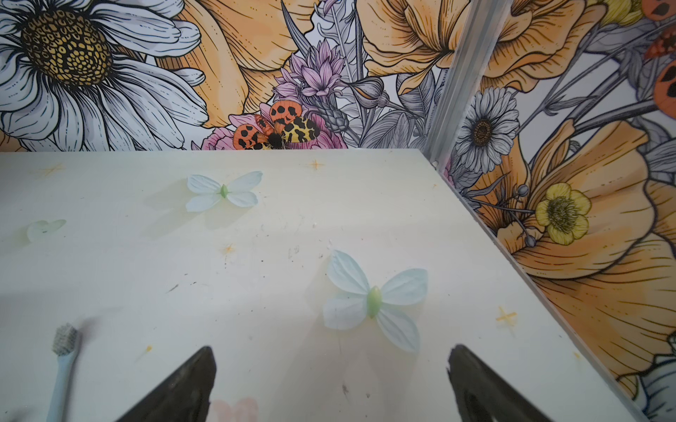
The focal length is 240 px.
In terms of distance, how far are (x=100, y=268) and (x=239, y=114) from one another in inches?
10.91

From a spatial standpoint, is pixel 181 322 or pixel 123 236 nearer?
pixel 181 322

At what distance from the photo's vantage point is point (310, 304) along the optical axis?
22.0 centimetres

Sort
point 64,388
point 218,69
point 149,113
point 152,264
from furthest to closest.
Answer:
point 149,113
point 218,69
point 152,264
point 64,388

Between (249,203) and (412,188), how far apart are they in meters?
0.239

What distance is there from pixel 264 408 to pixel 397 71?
1.470ft

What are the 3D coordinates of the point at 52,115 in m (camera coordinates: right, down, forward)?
(-0.422, -0.150, 0.359)

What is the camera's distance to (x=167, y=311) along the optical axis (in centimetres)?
20.7

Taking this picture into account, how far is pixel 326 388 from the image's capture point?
0.174m

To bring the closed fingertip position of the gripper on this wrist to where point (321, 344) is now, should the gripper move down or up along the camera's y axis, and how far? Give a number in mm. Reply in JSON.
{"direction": "down", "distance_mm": 45}

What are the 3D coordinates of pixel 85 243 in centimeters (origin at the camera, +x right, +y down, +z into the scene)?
(-26.5, 2.3, 25.5)

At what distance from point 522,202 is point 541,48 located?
174 mm

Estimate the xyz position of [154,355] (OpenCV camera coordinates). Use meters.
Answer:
(-0.137, 0.097, 0.183)

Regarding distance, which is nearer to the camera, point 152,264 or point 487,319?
point 487,319

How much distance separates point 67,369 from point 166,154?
1.005ft

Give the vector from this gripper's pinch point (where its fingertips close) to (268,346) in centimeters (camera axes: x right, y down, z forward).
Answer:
(-5.2, 4.5, 9.7)

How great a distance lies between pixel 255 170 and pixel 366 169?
179 millimetres

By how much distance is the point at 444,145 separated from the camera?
455 millimetres

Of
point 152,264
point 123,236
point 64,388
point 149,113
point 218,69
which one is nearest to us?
point 64,388

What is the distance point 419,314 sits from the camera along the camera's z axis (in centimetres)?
21.9

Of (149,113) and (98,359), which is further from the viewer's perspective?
(149,113)

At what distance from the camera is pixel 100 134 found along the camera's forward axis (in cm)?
38.8

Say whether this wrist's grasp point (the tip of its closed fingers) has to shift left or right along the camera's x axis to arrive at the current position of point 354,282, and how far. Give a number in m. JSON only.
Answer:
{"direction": "right", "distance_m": 0.023}

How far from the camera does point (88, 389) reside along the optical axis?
0.542 feet

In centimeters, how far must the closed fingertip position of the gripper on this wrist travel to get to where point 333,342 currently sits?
11.2

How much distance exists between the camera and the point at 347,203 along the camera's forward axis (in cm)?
32.7

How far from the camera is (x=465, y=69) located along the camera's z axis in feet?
1.250
